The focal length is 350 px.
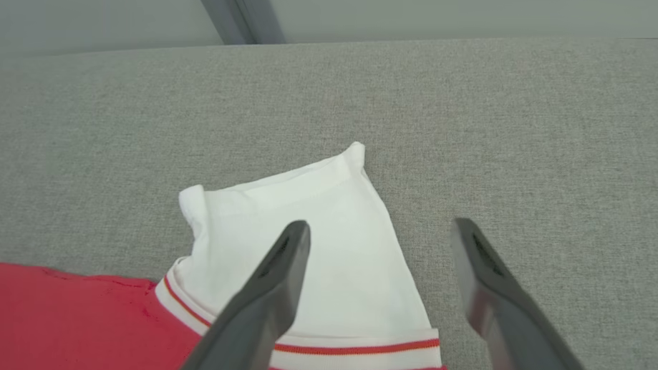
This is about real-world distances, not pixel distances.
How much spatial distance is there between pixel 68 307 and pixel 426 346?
0.21 metres

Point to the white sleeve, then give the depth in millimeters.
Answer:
(352, 281), 194 millimeters

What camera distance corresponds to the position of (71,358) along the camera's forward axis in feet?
0.67

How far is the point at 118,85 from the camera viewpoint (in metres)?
0.31

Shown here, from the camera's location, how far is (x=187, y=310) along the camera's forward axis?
0.647 ft

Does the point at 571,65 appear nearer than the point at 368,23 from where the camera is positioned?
Yes

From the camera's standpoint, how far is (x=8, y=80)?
0.33 m

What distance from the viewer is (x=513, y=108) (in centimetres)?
24.0

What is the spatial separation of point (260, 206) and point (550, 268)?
175mm

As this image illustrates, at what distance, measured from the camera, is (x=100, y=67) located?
32.6 centimetres

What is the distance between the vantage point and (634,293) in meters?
0.17

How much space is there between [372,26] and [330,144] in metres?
0.45

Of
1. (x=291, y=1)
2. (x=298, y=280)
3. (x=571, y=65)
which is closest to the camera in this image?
(x=298, y=280)

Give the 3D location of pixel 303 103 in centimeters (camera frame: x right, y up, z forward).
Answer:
(-1.9, 6.0, 26.7)

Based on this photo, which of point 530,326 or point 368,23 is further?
point 368,23

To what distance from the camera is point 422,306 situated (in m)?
0.18

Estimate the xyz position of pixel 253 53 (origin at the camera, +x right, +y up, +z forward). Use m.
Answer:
(-0.063, 0.111, 0.309)

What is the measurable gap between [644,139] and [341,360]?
242mm
